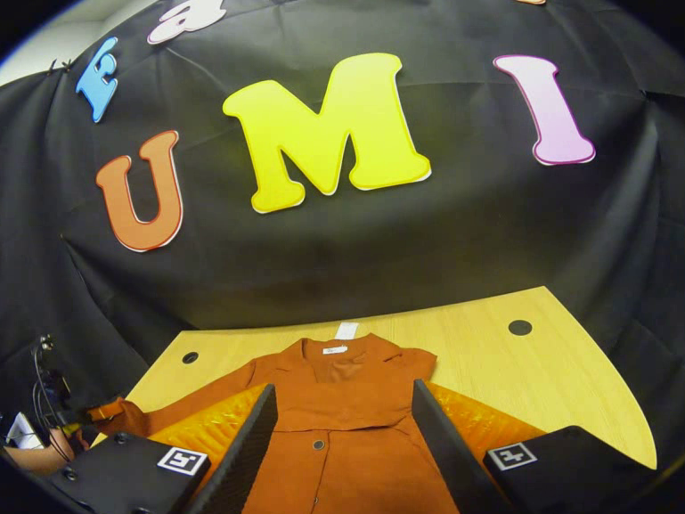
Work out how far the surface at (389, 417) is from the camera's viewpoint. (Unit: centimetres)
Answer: approx. 39.2 cm
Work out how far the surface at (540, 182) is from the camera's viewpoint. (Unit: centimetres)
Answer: approx. 46.8 cm
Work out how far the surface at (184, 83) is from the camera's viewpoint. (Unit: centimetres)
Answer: approx. 45.5 cm
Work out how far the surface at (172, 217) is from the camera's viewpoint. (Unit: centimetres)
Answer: approx. 58.0 cm
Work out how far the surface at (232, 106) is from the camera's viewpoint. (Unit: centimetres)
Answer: approx. 47.7 cm
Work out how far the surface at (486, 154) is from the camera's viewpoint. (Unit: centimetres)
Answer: approx. 46.3 cm
